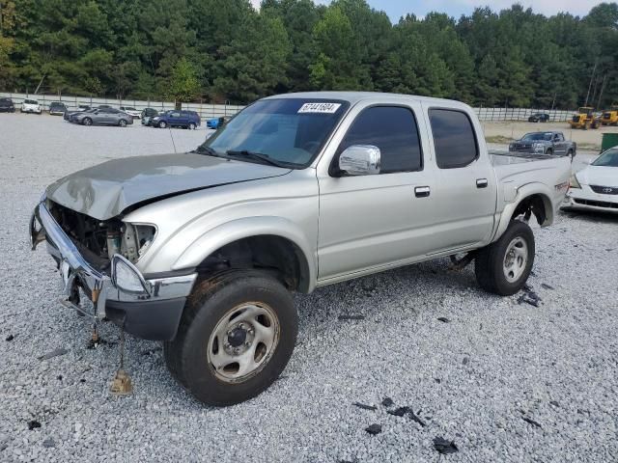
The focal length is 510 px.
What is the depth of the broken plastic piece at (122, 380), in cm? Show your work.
Edges: (120, 369), (120, 395)
Physical span ≈ 15.4 cm
Span in pixels = 395 − 369 = 26 px
Depth = focal length × physical span / span in pixels = 510 × 15.4 / 26 = 302.1 cm
